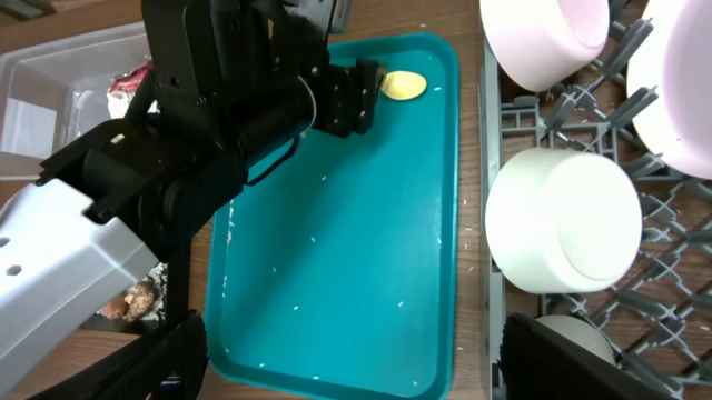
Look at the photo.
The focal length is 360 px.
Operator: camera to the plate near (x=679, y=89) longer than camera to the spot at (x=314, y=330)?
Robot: no
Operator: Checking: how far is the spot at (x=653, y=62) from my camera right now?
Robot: 30 centimetres
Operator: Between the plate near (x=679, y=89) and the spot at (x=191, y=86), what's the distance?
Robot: 36 centimetres
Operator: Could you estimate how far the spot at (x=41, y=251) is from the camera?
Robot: 17 centimetres
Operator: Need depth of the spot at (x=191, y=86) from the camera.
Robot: 21 centimetres
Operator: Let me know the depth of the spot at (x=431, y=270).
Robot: 38 centimetres
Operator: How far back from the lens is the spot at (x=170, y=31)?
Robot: 19 centimetres
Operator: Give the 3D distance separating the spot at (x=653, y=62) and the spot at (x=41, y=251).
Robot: 44 centimetres
